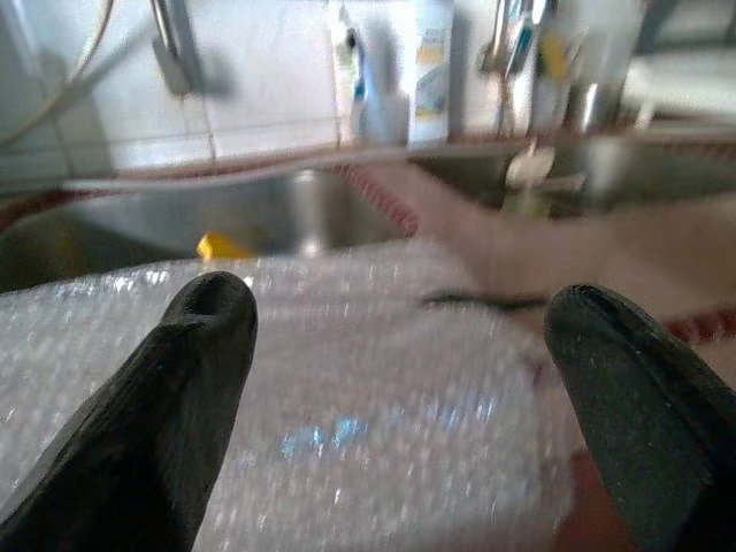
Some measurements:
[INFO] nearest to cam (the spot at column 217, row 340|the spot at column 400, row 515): the spot at column 217, row 340
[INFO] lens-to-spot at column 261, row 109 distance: 0.667 metres
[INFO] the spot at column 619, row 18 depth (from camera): 0.753 metres
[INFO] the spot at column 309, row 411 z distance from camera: 0.198 metres
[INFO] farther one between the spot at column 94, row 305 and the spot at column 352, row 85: the spot at column 352, row 85
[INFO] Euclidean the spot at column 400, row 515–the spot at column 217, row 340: 0.152 metres
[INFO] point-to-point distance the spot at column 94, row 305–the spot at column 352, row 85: 0.458 metres
